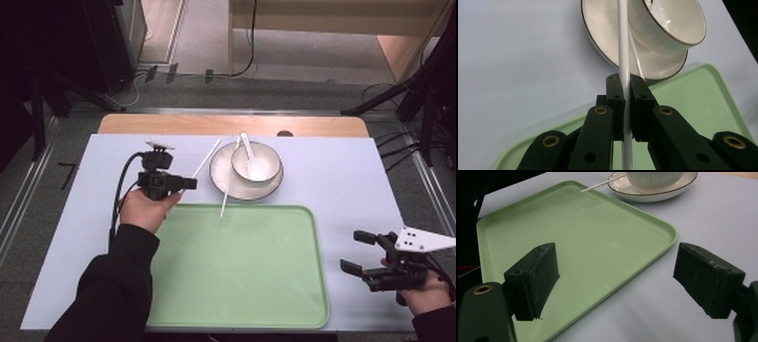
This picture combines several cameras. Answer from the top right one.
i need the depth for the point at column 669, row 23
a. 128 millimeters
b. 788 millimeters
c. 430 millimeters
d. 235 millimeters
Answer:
d. 235 millimeters
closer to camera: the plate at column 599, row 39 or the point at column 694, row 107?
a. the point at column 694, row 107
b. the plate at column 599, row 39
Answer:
b. the plate at column 599, row 39
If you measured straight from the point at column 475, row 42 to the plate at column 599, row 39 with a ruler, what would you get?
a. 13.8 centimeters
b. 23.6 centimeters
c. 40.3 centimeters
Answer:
a. 13.8 centimeters
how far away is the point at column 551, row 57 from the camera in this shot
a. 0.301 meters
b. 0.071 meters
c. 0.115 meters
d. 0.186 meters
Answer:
d. 0.186 meters
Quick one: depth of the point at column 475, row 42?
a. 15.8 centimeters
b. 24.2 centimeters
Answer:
a. 15.8 centimeters
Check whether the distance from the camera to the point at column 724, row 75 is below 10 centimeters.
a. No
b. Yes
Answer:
a. No
